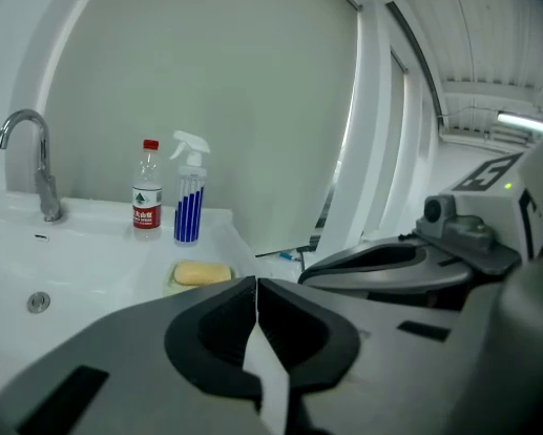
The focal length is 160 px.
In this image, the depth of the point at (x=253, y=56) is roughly 48.5 cm.
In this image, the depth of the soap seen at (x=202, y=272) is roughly 24.8 cm.
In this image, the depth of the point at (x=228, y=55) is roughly 43.6 cm.
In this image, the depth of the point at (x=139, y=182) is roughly 25.3 cm.
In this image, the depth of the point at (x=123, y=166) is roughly 40.9 cm.
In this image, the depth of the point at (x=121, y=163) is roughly 40.1 cm.
